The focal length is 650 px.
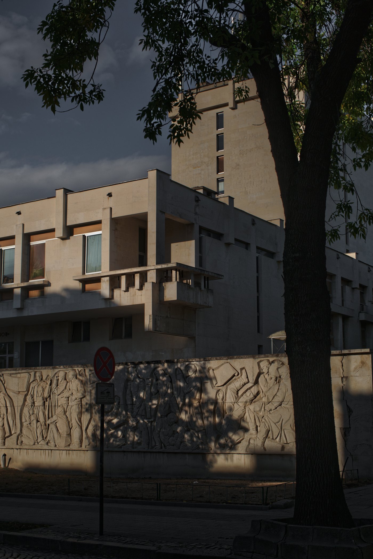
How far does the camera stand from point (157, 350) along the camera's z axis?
29.9 m

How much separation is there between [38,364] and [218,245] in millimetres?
11131

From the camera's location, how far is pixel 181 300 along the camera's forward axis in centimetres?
2752

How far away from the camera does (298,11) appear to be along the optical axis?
1284 centimetres

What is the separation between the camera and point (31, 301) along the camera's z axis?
31203 millimetres

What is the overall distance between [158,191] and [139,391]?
434 inches

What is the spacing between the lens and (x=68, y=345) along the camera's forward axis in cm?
3253

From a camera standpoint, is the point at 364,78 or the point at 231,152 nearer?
the point at 364,78

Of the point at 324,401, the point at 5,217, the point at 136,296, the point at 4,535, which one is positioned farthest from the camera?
the point at 5,217

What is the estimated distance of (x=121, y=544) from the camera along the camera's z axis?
9.40 metres

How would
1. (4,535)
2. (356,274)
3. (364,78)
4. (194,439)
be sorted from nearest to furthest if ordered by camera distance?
1. (4,535)
2. (364,78)
3. (194,439)
4. (356,274)

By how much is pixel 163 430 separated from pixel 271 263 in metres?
17.2

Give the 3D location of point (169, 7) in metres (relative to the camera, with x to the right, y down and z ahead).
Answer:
(-0.29, -4.70, 11.17)

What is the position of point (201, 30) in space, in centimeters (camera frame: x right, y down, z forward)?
(27, -431, 1120)

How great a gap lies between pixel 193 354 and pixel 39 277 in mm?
8612

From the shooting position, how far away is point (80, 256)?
30391 millimetres

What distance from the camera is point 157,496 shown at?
14.6 metres

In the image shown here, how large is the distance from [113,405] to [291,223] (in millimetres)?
13361

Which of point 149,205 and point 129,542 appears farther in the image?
point 149,205

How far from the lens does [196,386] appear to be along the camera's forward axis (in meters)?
19.5

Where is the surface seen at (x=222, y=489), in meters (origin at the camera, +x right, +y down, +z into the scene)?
(0.88, 5.13, 15.80)

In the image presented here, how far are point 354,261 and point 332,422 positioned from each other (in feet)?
117

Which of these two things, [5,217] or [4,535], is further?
[5,217]
